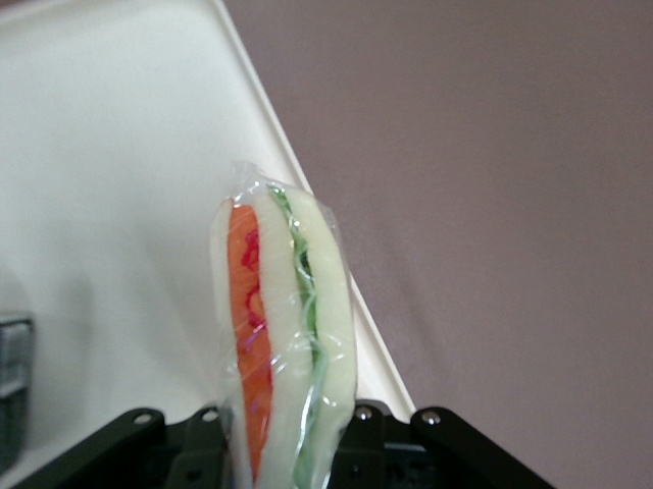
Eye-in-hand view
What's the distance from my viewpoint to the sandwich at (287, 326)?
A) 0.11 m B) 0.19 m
A)

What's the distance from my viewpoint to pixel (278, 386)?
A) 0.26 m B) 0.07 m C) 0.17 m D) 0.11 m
D)

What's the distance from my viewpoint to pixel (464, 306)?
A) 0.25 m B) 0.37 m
A)

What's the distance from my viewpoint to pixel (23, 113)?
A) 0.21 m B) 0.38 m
A)

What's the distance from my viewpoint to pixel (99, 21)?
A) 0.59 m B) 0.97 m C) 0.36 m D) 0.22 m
D)

